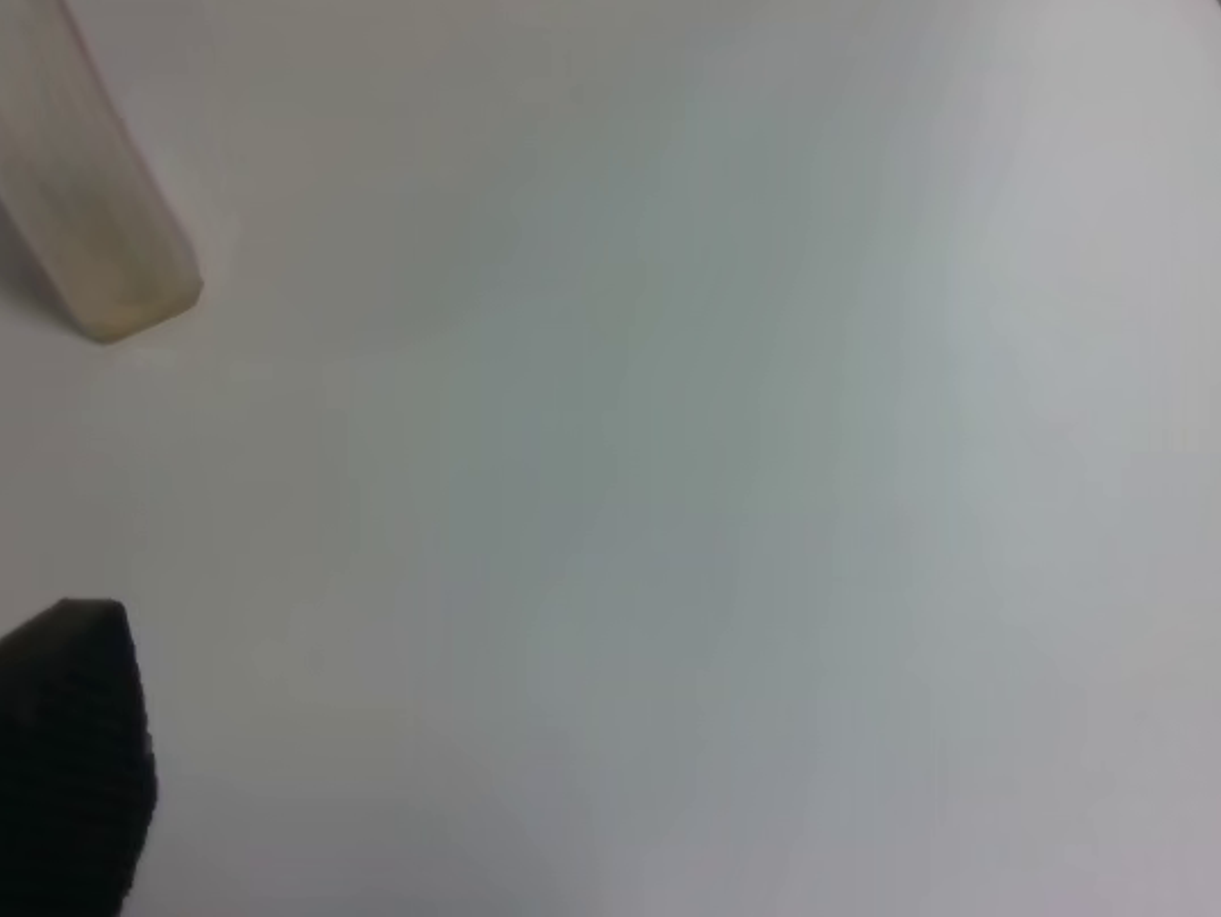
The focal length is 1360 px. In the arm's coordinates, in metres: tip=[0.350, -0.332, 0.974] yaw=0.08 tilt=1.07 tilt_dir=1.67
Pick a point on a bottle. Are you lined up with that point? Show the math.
Bottle: pixel (41, 128)
Where the gripper would land if lowered vertically: below the image
Offset right in the image: about -0.214 m
Offset up in the image: about 0.287 m
Image right, in the arm's axes = (cos(yaw), sin(yaw)) = (cos(0.08), sin(0.08)) = (0.997, 0.080)
Image up, in the arm's axes = (-sin(yaw), cos(yaw)) = (-0.080, 0.997)
Move = offset right * image right + offset up * image up = -0.214 * (0.997, 0.080) + 0.287 * (-0.080, 0.997) = (-0.236, 0.269) m
Goal = tip + move = (0.350, -0.332) + (-0.236, 0.269) = (0.114, -0.063) m
Length of the move = sqrt((-0.236)^2 + 0.269^2) = 0.358 m
Lined up (within 0.02 m)? 0.358 >= 0.02, so no
